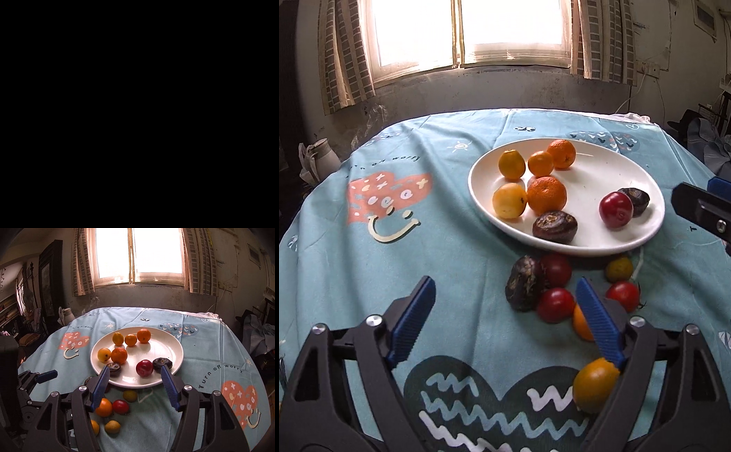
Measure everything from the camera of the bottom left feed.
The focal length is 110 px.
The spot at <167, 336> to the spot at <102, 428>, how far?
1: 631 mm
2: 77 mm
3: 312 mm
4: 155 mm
3

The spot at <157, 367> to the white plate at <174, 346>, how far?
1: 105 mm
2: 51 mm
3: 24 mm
1

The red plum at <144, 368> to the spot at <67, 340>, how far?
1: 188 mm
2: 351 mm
2

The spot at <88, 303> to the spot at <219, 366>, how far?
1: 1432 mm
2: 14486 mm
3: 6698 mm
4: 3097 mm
1

